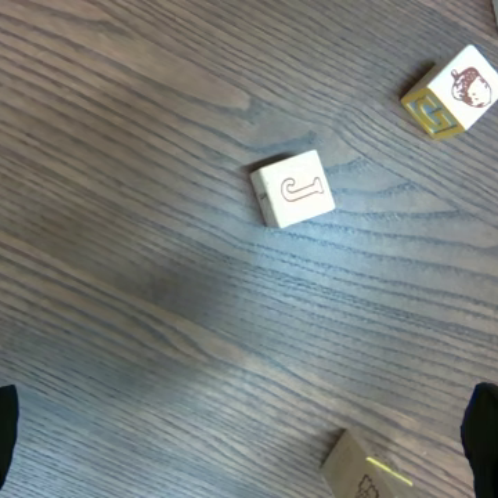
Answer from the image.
[request] How much is the width of the pale wooden cube at pixel (291, 184)? Report lengths in cm.
[reply] 3.3 cm
[request] I want to know how far the pale J-printed cube at pixel (453, 96) is from the camera. Report lengths in cm.
[reply] 21.7 cm
